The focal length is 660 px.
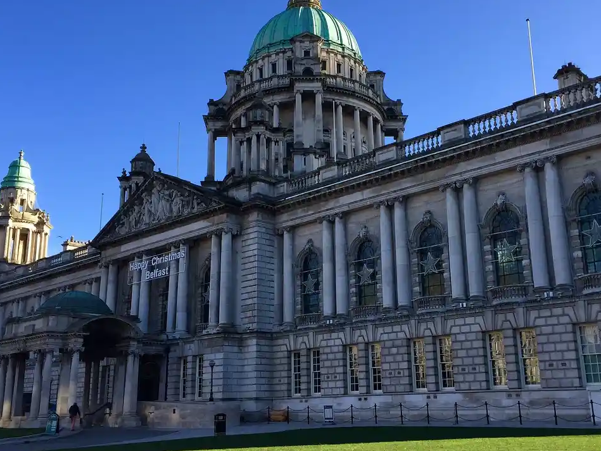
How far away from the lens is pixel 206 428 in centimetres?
3680

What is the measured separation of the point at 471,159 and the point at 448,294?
7461mm

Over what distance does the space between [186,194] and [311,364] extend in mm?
16099

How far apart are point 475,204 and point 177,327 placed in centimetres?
2390

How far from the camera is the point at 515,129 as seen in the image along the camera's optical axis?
33293mm

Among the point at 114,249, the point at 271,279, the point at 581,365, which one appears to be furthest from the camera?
the point at 114,249

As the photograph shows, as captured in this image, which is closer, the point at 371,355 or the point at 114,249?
the point at 371,355

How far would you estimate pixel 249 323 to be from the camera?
4386 cm

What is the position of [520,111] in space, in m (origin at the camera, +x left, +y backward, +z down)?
(-11.62, -34.07, -6.00)

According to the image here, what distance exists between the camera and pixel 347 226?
139 ft

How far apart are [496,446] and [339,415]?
22.4 metres

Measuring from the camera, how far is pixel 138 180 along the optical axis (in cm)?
5983

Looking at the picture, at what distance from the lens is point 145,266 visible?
52281mm

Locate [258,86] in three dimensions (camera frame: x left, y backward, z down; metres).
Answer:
(4.29, -66.75, -14.15)

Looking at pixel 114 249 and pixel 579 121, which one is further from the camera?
pixel 114 249

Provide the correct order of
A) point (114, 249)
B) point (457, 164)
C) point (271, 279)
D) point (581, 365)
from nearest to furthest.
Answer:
1. point (581, 365)
2. point (457, 164)
3. point (271, 279)
4. point (114, 249)

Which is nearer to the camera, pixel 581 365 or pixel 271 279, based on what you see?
pixel 581 365

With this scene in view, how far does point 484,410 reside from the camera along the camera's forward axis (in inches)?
1263

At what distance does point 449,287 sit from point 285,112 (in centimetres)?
3525

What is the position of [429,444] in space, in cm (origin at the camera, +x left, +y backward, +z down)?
(-378, -1912, 641)

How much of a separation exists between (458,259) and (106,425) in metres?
25.4

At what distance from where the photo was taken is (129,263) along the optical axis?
5515 centimetres

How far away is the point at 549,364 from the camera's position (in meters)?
30.4
